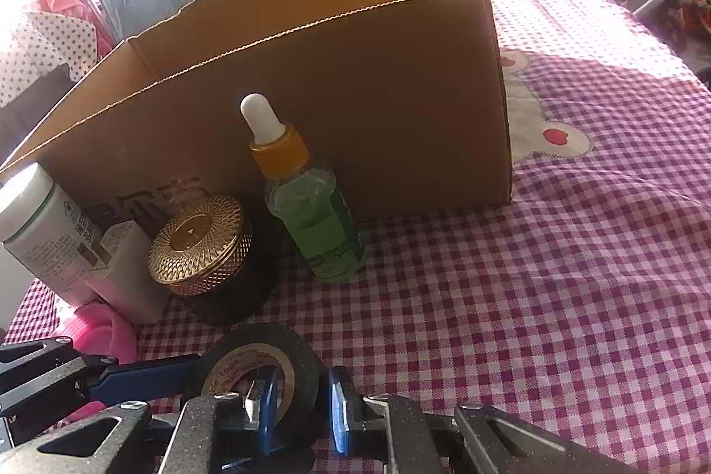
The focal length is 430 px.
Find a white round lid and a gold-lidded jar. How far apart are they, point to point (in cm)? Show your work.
White round lid: pixel (20, 199), depth ≈ 19.1 cm
Gold-lidded jar: pixel (206, 255), depth ≈ 18.9 cm
Offset across the image ≈ 11.3 cm
Depth offset = 19.1 - 18.9 = 0.2 cm
Distance = √(offset across the image² + depth offset²) = √(11.3² + 0.2²) = 11.3 cm
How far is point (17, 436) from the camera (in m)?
0.113
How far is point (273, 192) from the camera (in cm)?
17.3
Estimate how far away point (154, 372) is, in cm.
17.5
